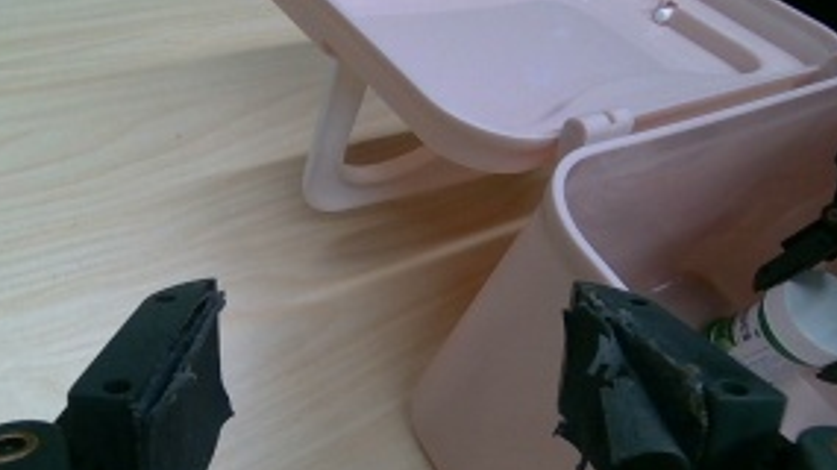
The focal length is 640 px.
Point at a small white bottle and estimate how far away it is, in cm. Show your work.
Pixel: (806, 327)
Endpoints: (771, 289), (810, 367)
Apparent span = √((810 - 771)² + (367 - 289)²) = 87 px
Actual span ≈ 3.6 cm
Distance from the camera = focal length · actual span / apparent span = 640 · 3.6 / 87 = 26.5 cm
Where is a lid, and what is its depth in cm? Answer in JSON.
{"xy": [506, 39], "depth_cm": 27.2}
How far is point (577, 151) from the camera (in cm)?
16.4
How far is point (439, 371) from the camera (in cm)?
22.3
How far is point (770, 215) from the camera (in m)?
0.297
